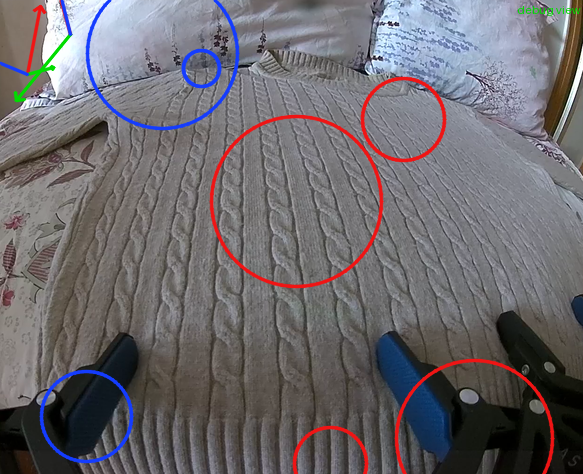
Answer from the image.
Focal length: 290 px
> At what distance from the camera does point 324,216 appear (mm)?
157 mm
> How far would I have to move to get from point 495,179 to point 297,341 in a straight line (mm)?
251 mm
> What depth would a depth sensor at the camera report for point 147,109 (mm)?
242 mm
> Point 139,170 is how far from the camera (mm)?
175 mm
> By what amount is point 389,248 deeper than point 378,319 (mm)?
29 mm
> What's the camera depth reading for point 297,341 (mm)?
109 mm
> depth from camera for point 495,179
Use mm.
226 mm
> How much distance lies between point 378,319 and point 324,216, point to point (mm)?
64 mm
